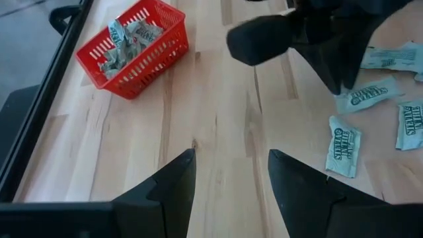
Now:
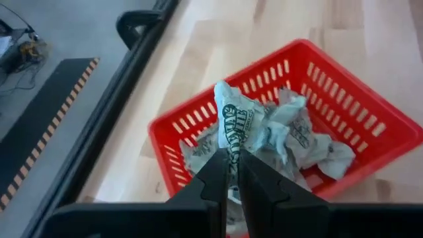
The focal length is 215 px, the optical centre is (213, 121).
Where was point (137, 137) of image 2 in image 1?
[77, 80]
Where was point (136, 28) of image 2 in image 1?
[64, 20]
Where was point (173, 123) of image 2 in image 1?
[89, 52]
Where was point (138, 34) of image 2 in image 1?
[66, 23]
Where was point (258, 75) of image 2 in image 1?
[131, 18]
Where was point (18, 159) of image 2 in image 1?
out of view
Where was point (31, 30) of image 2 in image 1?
out of view
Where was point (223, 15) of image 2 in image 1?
[123, 0]
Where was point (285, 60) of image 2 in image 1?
[144, 8]
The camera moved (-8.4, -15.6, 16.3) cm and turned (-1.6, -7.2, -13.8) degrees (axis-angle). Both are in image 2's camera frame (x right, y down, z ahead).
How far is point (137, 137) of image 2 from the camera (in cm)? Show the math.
Same point in image 1: (77, 80)
Lens distortion: small
Without the rotation = (77, 80) rotated by (1.6, 7.2, 13.8) degrees = (124, 50)
Shift in y = 50 − 137 = -87 px
Pixels from centre = 50 − 121 = -71 px
Depth = (focal length × move down − pixels from centre × move ahead) ÷ shift = (215 × (-15.6) − (-71) × 16.3) ÷ (-87) = (-3354 − (-1157.3)) ÷ (-87) = -2196.7 ÷ (-87) = 25.2 cm
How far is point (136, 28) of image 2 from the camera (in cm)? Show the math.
Same point in image 1: (64, 20)
Lens distortion: small
Without the rotation = (64, 20) rotated by (1.6, 7.2, 13.8) degrees = (126, -8)
Shift in y = -8 − 28 = -36 px
Pixels from centre = -8 − 121 = -129 px
Depth = (focal length × move down − pixels from centre × move ahead) ÷ shift = (215 × (-15.6) − (-129) × 16.3) ÷ (-36) = (-3354 − (-2102.7)) ÷ (-36) = -1251.3 ÷ (-36) = 34.8 cm
